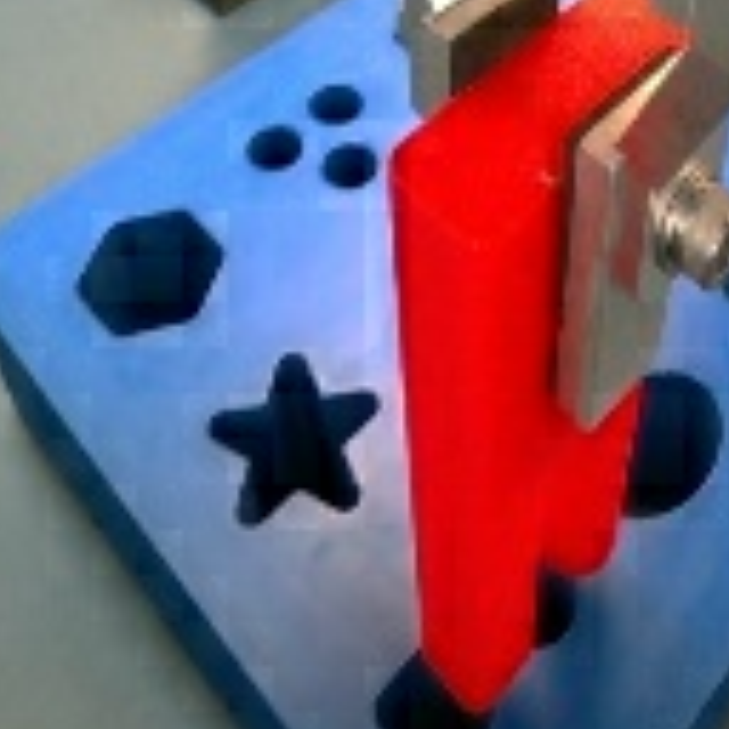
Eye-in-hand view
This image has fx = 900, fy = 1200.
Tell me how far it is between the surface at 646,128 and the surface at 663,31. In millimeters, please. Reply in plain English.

Straight-line distance, the surface at 646,128 to the surface at 663,31: 28 mm.

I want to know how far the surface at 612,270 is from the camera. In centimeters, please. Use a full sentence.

Measured from the camera, the surface at 612,270 is 11.8 cm away.

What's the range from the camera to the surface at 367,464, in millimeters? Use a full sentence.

The estimated depth of the surface at 367,464 from the camera is 238 mm.

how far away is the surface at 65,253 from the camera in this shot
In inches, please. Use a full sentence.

From the lens, the surface at 65,253 is about 11.4 in away.

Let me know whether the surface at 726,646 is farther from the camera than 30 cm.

no

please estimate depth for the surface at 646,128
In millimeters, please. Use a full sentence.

In camera coordinates, the surface at 646,128 has a depth of 111 mm.

